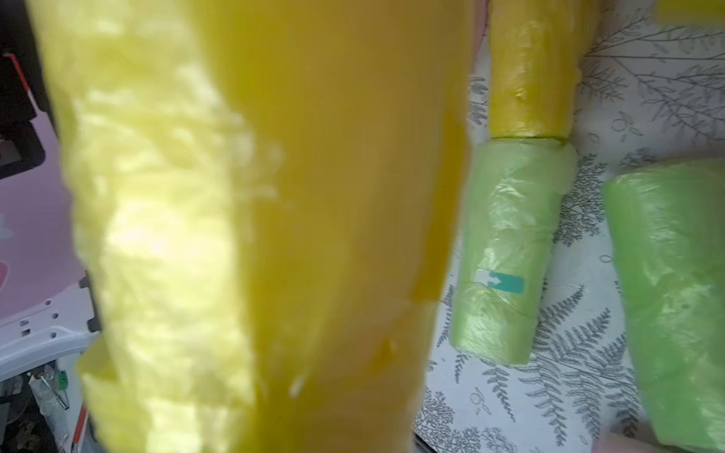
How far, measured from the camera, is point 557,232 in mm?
314

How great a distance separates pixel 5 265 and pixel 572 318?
759 mm

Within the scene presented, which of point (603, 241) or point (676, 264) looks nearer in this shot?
point (676, 264)

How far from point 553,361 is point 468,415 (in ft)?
0.244

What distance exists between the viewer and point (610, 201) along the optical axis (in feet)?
0.869

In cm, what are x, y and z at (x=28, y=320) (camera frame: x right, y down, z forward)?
(-32.9, 8.7, 33.3)

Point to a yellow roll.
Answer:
[259,190]

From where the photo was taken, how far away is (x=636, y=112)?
0.973 feet

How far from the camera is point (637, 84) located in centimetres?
29.7

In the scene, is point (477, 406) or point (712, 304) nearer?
point (712, 304)

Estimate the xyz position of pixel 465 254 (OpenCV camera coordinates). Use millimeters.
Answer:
(67, 18, 300)

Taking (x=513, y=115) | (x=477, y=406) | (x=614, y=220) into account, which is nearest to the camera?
(x=614, y=220)

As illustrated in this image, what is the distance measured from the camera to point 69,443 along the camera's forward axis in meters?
0.699

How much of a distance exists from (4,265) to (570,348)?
75.9 cm

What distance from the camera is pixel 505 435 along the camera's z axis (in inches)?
12.71

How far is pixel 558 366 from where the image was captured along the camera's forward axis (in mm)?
310

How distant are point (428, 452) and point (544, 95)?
0.269m

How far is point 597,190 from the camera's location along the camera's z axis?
304 millimetres
